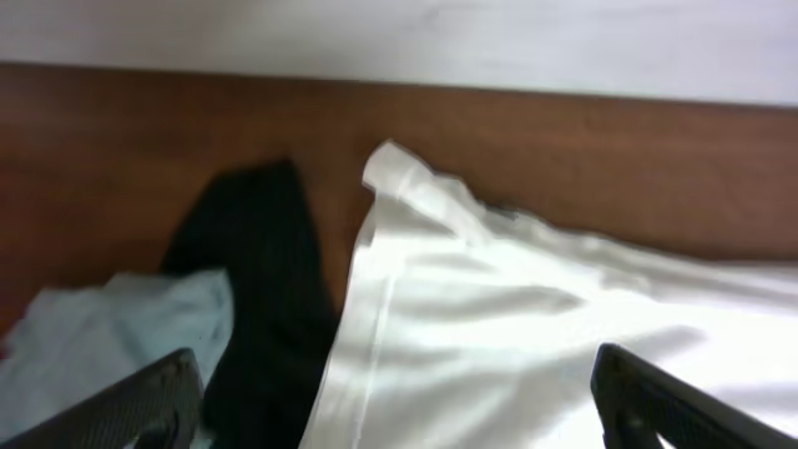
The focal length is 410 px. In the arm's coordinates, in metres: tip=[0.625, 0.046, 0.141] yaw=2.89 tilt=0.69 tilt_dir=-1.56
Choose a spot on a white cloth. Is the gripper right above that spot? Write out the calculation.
White cloth: at (491, 297)
Going straight down, the gripper lands at: (445, 335)
Error right in the image: about 0.026 m
Error up in the image: about 0.021 m
Image right, in the arm's axes = (cos(yaw), sin(yaw)) = (cos(2.89), sin(2.89)) = (-0.969, 0.249)
Image up, in the arm's axes = (-sin(yaw), cos(yaw)) = (-0.249, -0.969)
Move = error right * image right + error up * image up = 0.026 * (-0.969, 0.249) + 0.021 * (-0.249, -0.969) = (-0.030, -0.014) m
Target = tip + move = (0.625, 0.046) + (-0.030, -0.014) = (0.595, 0.032) m
Distance to move = sqrt((-0.030)^2 + (-0.014)^2) = 0.033 m
Lined up (within 0.02 m)? 0.033 >= 0.02, so no
